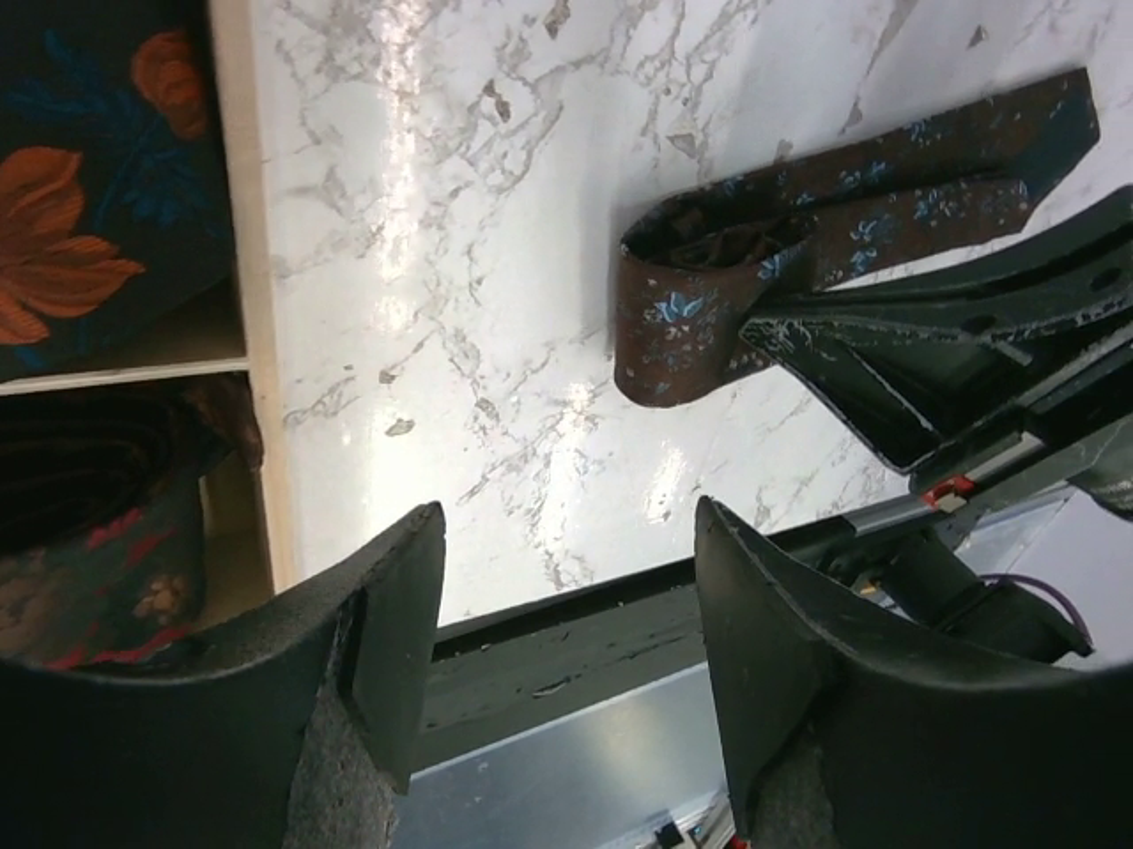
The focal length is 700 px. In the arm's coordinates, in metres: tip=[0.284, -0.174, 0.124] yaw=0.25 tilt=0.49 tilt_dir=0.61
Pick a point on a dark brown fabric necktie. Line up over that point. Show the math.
Dark brown fabric necktie: pixel (958, 177)
Going straight down, the gripper lands at: (413, 281)
Offset right in the picture ≈ 0.247 m
Offset up in the picture ≈ -0.006 m (measured in the arm's xy plane; from this camera angle, the point appears above the landing spot)
Picture right, in the arm's axes = (cos(yaw), sin(yaw)) = (cos(0.25), sin(0.25)) = (0.969, 0.247)
Picture up, in the arm's axes = (-sin(yaw), cos(yaw)) = (-0.247, 0.969)
Move = offset right × picture right + offset up × picture up = 0.247 × (0.969, 0.247) + (-0.006) × (-0.247, 0.969) = (0.241, 0.055) m
New position = tip + move = (0.284, -0.174) + (0.241, 0.055) = (0.525, -0.119) m
Length of the move = √(0.241² + 0.055²) = 0.247 m
Lined up before moving (within 0.02 m)? 0.247 ≥ 0.02, so no
